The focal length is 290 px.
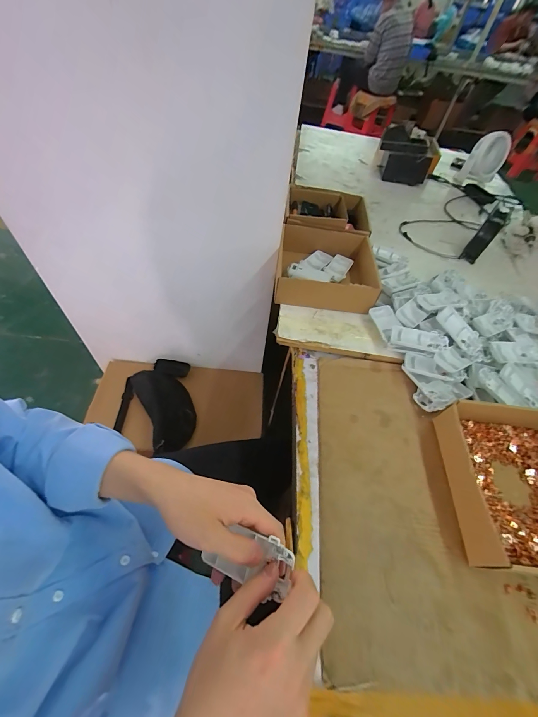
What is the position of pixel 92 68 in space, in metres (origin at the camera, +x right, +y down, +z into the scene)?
(-0.239, -0.392, 0.396)

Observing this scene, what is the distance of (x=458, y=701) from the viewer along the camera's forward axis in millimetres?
302

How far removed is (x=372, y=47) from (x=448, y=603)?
2798 mm

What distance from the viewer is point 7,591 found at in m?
0.26

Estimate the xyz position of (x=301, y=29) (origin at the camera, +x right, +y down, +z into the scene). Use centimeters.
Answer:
(3.0, -30.9, 27.5)

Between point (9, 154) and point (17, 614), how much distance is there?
0.67 m

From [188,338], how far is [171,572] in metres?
0.55

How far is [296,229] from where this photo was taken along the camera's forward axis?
0.66 m

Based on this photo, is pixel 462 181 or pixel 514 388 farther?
pixel 462 181

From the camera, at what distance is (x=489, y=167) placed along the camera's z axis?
1.02 meters

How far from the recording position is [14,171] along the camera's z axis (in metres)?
0.53

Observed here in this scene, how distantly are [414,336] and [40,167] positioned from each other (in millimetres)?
743

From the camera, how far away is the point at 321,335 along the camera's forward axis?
567mm

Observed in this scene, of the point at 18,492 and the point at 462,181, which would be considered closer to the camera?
the point at 18,492

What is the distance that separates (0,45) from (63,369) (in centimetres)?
107.5

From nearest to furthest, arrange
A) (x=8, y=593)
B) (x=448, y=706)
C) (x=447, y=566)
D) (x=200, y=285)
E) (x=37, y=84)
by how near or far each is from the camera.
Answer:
1. (x=8, y=593)
2. (x=448, y=706)
3. (x=447, y=566)
4. (x=37, y=84)
5. (x=200, y=285)

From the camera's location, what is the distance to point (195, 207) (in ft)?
1.79

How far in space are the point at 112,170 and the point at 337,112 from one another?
2360 mm

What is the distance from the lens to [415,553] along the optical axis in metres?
0.38

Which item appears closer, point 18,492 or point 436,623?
point 18,492

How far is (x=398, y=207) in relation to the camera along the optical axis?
0.89m

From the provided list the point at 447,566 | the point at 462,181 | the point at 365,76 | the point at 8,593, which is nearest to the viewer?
the point at 8,593

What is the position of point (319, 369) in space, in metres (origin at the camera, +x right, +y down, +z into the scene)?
(0.095, 0.021, 0.547)
